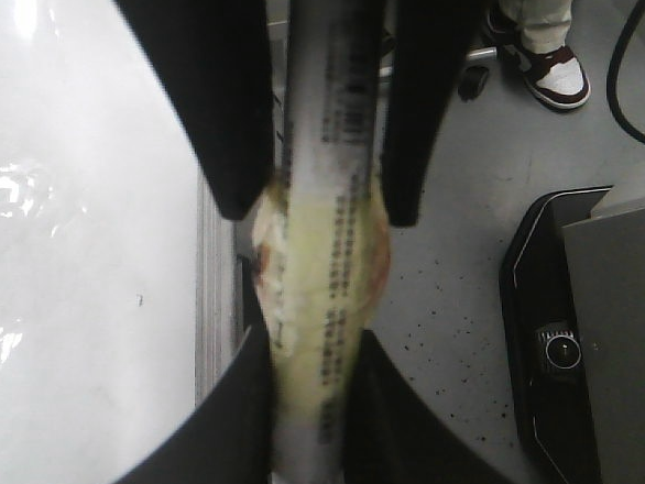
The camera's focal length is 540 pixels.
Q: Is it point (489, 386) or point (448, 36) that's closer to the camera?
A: point (448, 36)
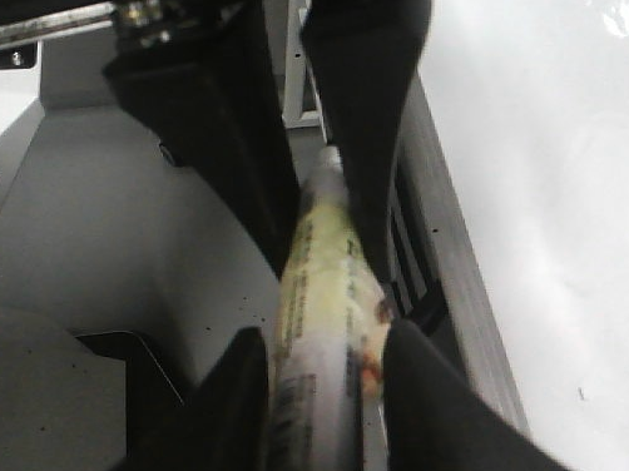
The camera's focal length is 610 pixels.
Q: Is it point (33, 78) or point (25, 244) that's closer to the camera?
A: point (33, 78)
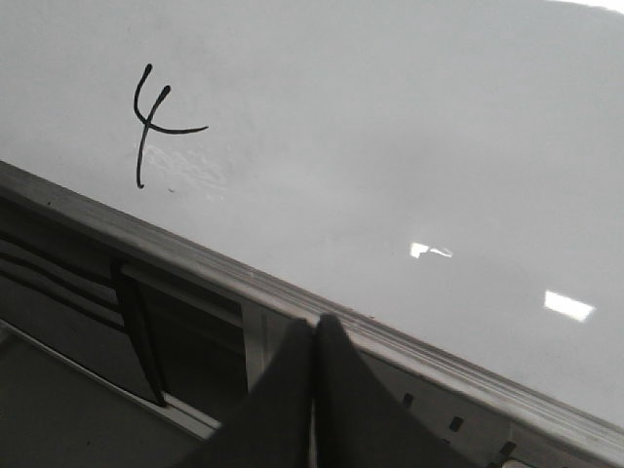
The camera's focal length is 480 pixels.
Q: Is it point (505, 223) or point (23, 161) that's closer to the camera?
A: point (505, 223)
